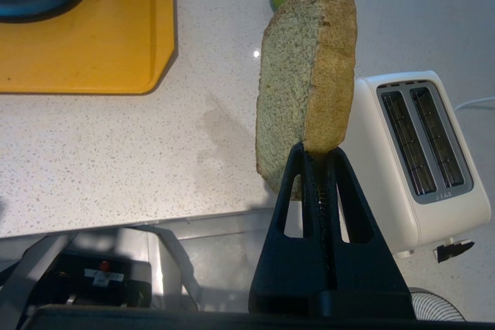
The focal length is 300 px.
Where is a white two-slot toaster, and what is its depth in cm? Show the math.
Pixel: (419, 150)
Opposite edges: (376, 76), (441, 240)
Apparent size = sqrt((441 - 376)^2 + (240 - 76)^2) = 176 px
True size ≈ 20.2 cm
Depth = focal length * true size / apparent size = 300 * 20.2 / 176 = 34.4 cm
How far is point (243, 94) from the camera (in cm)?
49.1
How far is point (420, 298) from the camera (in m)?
0.45
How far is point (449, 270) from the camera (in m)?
0.49
